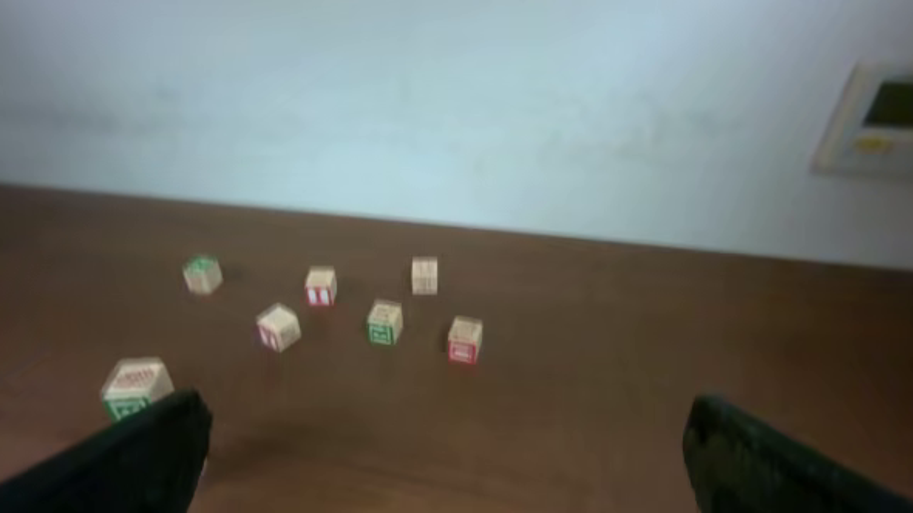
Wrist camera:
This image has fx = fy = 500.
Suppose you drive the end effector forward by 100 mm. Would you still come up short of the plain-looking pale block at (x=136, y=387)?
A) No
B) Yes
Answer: B
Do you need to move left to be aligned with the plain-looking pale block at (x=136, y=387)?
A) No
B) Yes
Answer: B
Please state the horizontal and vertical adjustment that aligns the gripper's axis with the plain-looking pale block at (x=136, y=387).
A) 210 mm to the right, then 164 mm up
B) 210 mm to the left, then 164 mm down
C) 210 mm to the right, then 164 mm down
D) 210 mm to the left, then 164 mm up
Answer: B
